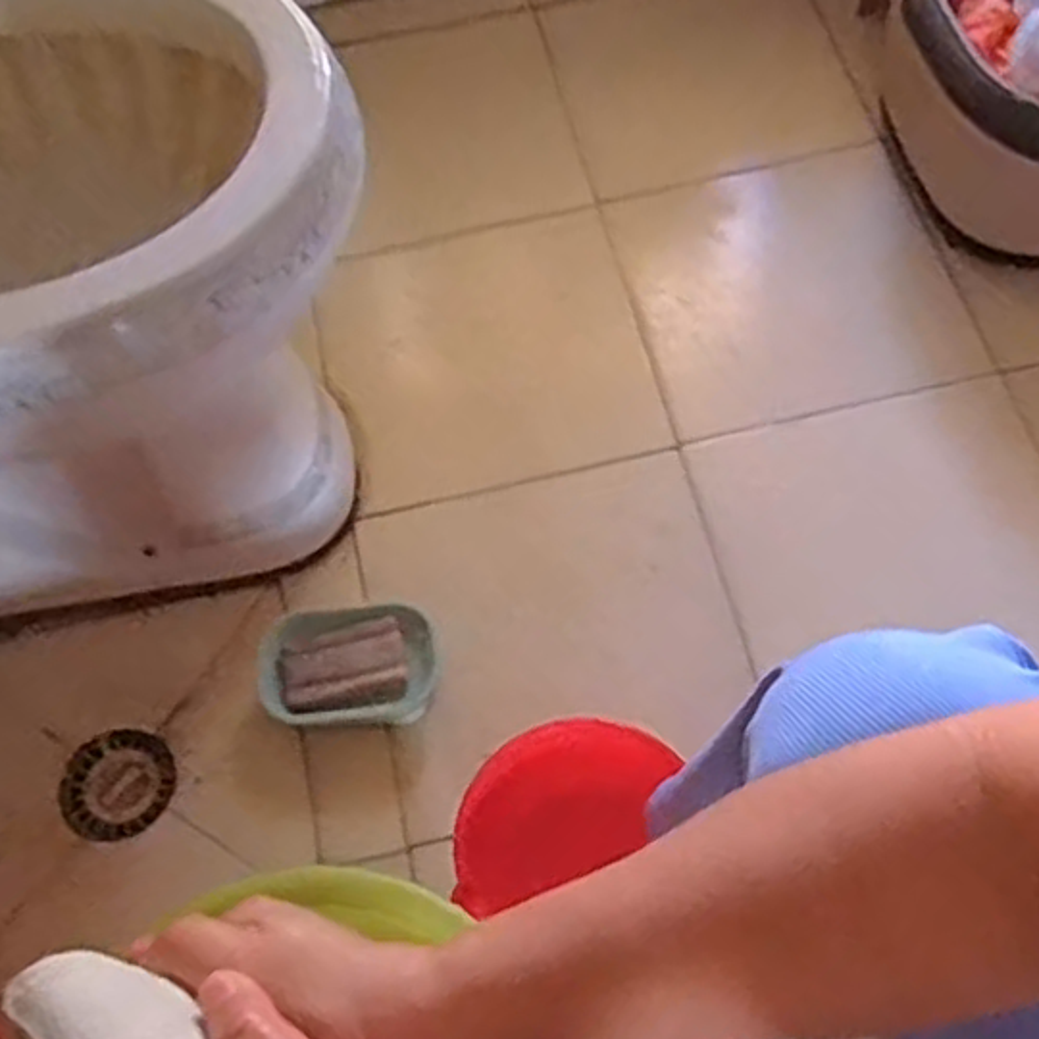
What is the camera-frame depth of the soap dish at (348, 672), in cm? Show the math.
Opposite edges: (258, 665), (438, 665)
Physical size across the line of sight ≈ 14.4 cm
Size in the image = 438 − 258 = 180 px
Focal length ≈ 1100 px
Distance from the camera = focal length × physical size / size in the image = 1100 × 14.4 / 180 = 88.0 cm
